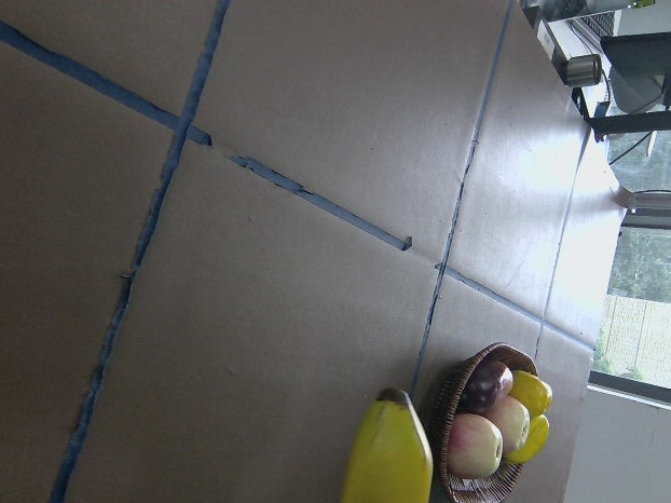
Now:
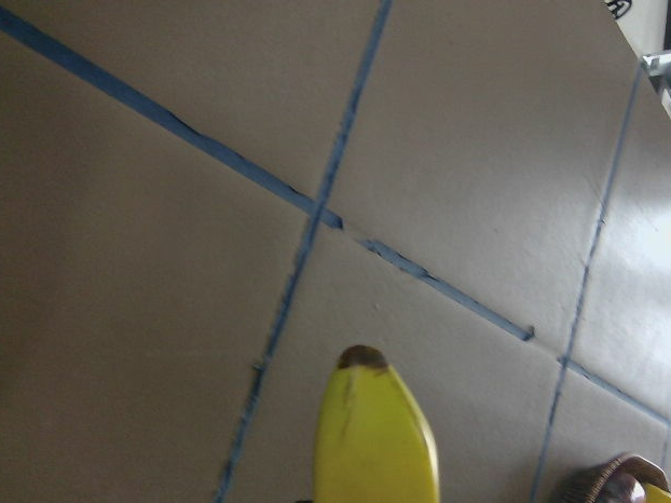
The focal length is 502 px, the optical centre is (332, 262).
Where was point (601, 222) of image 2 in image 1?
[476, 143]
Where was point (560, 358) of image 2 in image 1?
[438, 265]
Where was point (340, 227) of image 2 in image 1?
[209, 143]
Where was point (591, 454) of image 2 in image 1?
[469, 348]
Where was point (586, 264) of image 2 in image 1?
[462, 181]
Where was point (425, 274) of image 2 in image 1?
[301, 189]
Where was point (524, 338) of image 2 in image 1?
[402, 247]
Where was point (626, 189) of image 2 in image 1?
[500, 112]
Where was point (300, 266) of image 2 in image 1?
[170, 181]
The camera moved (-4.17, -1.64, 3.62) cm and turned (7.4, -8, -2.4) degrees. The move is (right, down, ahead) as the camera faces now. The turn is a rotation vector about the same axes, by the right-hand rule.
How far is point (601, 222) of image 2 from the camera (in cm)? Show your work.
Same point in image 1: (476, 143)
Lens distortion: small
Corrected for the turn = (476, 143) rotated by (-7.4, 8, 2.4) degrees = (555, 213)
Parallax in x = 555 - 601 = -46 px
Pixels from centre = 555 - 332 = 223 px
Depth = (focal length * move right - pixels from centre * move ahead) / parallax = (502 * (-4.17) - 223 * 3.62) / (-46) = (-2093.34 - 807.26) / (-46) = -2900.6 / (-46) = 63.1 cm
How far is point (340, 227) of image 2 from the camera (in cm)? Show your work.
Same point in image 1: (209, 143)
Lens distortion: small
Corrected for the turn = (209, 143) rotated by (-7.4, 8, 2.4) degrees = (287, 208)
Parallax in x = 287 - 340 = -53 px
Pixels from centre = 287 - 332 = -45 px
Depth = (focal length * move right - pixels from centre * move ahead) / parallax = (502 * (-4.17) - (-45) * 3.62) / (-53) = (-2093.34 - (-162.9)) / (-53) = -1930.44 / (-53) = 36.4 cm
